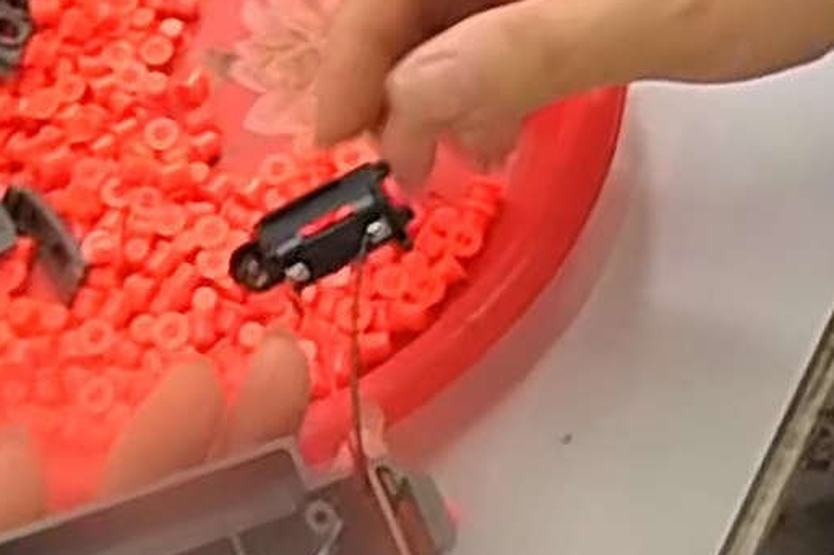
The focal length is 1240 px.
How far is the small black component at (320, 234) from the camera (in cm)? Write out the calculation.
Opposite edges: (231, 278), (399, 198)
Actual size ≈ 3.5 cm
Size in the image = √((399 − 231)² + (278 − 198)²) = 186 px
Distance from the camera = focal length × actual size ÷ size in the image = 1240 × 3.5 ÷ 186 = 23.3 cm
